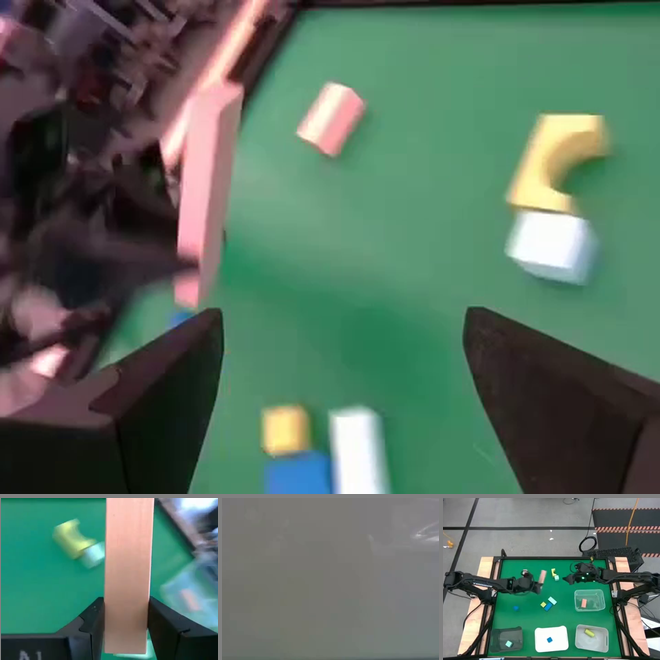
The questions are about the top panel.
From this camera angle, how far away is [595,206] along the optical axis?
0.270 m

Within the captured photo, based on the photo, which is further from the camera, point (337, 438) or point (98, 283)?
point (337, 438)

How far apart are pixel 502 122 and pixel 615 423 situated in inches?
11.90

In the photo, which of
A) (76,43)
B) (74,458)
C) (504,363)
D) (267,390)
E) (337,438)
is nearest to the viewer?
(74,458)

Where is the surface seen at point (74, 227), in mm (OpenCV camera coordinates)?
(-134, -10, 223)

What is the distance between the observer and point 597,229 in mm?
264

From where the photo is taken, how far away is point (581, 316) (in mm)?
253

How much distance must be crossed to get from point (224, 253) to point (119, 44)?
329.1cm

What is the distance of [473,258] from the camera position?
305mm

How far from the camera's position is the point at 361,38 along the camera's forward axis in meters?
0.475

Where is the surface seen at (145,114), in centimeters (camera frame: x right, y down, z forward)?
(-133.0, -95.3, 309.0)

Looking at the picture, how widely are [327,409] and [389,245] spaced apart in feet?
0.440

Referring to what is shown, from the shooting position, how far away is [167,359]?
73mm

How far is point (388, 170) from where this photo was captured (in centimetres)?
38.2

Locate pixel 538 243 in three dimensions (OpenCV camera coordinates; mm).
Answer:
(113, -2, 250)

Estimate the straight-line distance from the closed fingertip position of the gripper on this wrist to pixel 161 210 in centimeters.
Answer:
19.6

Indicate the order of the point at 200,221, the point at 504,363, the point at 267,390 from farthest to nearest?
the point at 267,390 > the point at 200,221 > the point at 504,363

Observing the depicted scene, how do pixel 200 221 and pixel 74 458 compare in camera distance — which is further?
pixel 200 221

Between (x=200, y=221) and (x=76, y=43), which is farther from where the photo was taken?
(x=76, y=43)

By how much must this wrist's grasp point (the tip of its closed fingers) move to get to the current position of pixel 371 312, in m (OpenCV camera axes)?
(0.028, 0.031, 0.230)

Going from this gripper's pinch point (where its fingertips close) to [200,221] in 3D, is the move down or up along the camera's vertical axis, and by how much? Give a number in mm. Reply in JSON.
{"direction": "up", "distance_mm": 32}

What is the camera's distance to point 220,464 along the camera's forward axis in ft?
1.239

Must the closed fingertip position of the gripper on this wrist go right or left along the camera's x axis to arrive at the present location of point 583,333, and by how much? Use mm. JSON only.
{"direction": "right", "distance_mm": 134}

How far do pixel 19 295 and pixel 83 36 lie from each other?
346.9 cm

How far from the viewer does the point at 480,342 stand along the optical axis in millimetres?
99

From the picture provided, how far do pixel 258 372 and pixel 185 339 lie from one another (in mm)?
324

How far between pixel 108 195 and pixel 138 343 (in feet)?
1.063
